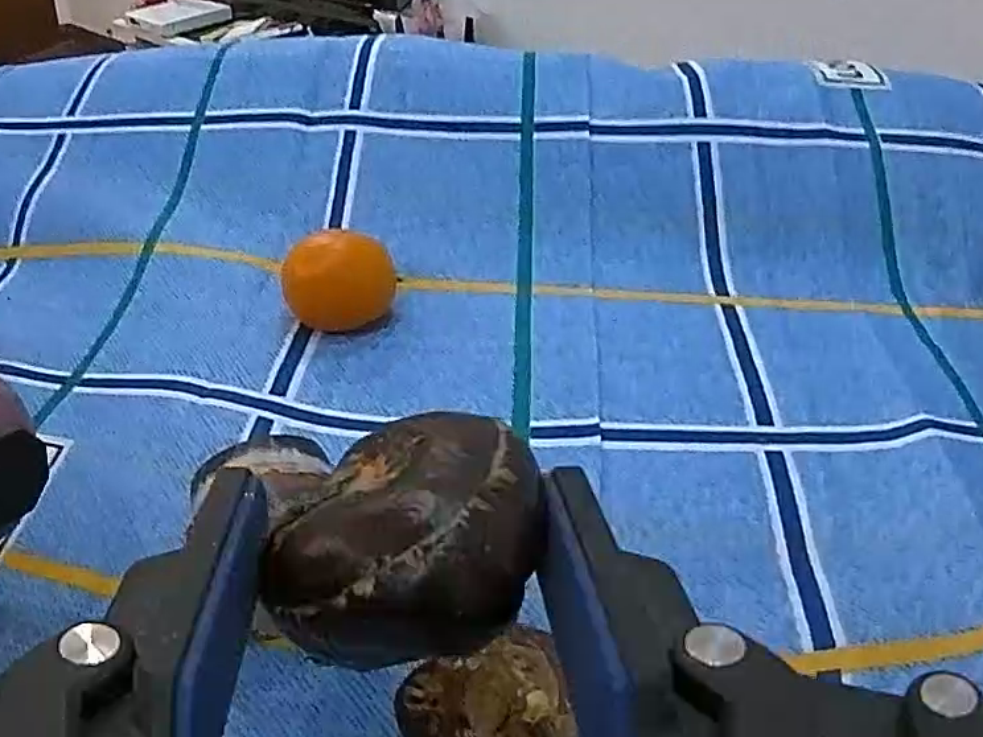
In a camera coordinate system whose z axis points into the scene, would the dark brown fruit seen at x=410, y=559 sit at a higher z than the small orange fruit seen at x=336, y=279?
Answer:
no
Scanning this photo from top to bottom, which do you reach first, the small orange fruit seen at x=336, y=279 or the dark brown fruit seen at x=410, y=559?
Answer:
the small orange fruit
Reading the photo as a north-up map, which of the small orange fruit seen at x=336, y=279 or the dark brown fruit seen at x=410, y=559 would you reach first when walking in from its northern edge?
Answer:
the small orange fruit
